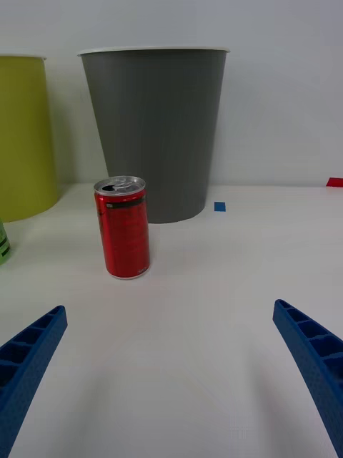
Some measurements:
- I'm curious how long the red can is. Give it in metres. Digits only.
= 0.114
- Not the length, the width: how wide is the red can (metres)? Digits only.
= 0.051
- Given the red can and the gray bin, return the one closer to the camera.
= red can
